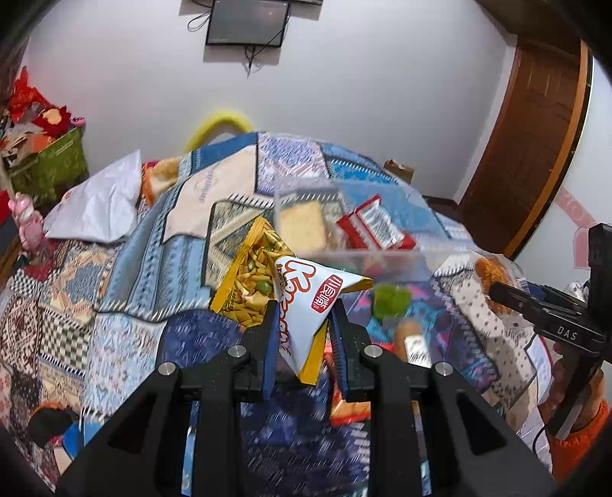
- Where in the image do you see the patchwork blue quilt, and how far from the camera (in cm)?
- x=126, y=267, 29cm
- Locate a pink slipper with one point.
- Can't see any pink slipper
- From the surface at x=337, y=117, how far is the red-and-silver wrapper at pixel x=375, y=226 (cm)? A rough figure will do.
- 123cm
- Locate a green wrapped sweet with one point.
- x=389, y=301
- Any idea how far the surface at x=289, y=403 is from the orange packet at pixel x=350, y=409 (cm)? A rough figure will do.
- 6cm
